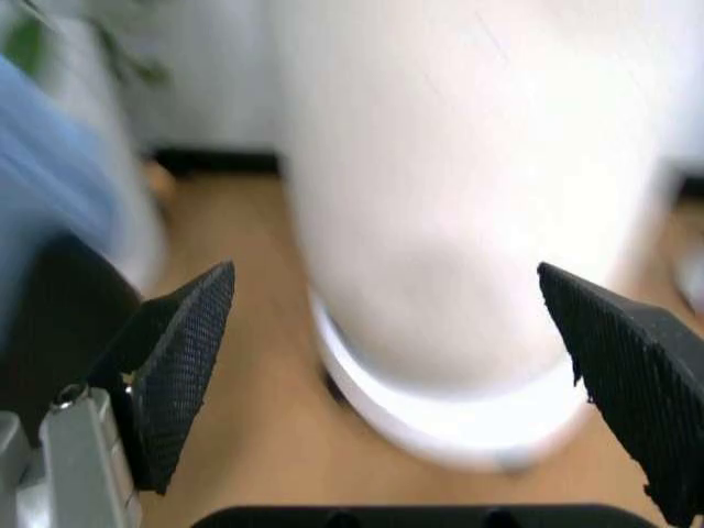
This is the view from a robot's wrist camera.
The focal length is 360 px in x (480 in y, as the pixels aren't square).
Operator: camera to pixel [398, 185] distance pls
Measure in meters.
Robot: 0.27 metres
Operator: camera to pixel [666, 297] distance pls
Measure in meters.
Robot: 0.60 metres
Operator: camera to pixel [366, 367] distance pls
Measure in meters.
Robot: 0.44 metres
